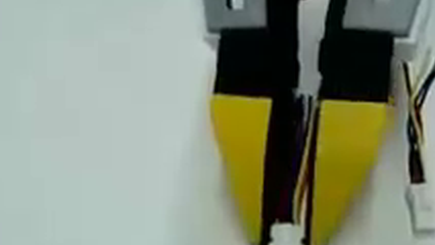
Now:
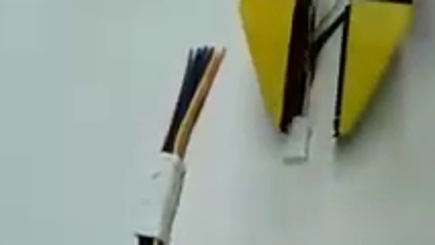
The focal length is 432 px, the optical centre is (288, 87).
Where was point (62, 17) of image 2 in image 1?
[94, 49]
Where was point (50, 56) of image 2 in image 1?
[86, 96]
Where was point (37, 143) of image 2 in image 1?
[87, 209]
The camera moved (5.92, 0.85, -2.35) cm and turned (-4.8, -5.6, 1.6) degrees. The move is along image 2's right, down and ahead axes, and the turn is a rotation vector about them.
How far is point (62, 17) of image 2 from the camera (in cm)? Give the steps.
Match in image 1: (94, 49)
Lens distortion: too large to triangulate
Depth ≈ 24.1 cm
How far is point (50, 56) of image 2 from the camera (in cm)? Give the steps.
Match in image 1: (86, 96)
Lens distortion: too large to triangulate
Depth ≈ 21.8 cm
